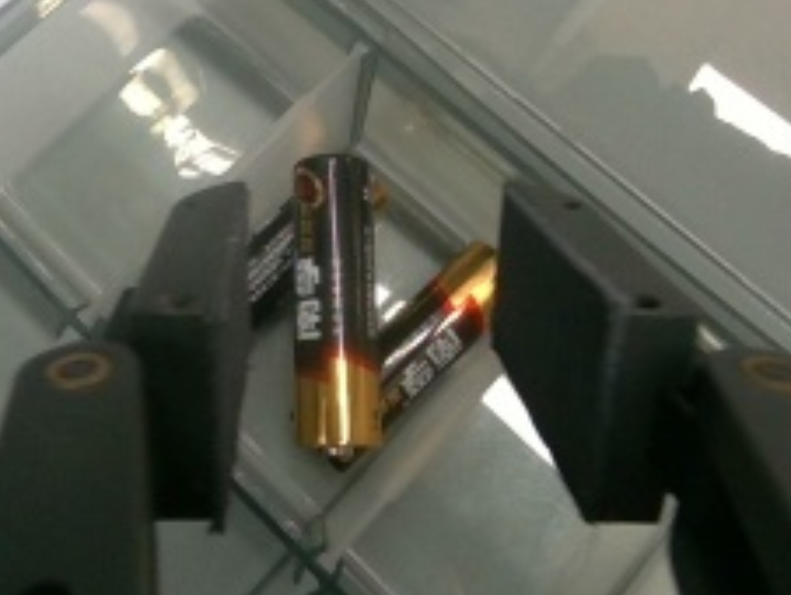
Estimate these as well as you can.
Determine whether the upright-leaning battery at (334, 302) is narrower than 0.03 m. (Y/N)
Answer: Y
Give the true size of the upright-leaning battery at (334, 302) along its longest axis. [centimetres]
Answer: 5.4 cm.
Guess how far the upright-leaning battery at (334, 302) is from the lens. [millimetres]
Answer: About 132 mm from the camera.
